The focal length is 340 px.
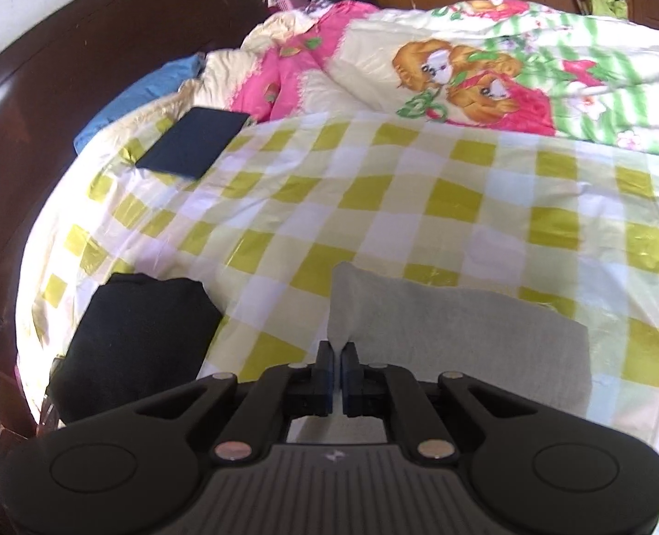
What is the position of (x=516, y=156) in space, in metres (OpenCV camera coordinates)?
(0.236, -0.141, 0.373)

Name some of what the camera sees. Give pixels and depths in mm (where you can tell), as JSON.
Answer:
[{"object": "folded black garment", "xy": [131, 341], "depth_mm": 348}, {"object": "dark flat rectangle", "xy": [193, 142], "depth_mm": 642}, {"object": "dark headboard", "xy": [62, 73]}, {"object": "pants", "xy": [454, 327]}]

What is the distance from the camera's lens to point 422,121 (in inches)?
18.46

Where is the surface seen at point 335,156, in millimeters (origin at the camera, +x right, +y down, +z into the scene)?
(9, -159, 474)

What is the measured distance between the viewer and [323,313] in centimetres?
33.0

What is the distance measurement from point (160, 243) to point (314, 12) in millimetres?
1049

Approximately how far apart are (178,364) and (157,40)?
3.296 ft

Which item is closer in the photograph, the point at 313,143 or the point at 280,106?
the point at 313,143

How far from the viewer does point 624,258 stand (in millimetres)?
239

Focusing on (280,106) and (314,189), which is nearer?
(314,189)

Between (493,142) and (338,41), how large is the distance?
625 mm

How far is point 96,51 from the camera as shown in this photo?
0.661 m

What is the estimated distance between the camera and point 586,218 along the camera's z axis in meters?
0.282

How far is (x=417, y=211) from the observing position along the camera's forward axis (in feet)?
1.139

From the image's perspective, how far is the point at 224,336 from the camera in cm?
36.0

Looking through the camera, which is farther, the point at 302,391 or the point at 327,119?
the point at 327,119

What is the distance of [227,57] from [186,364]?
2.647 ft

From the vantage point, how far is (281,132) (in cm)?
57.9
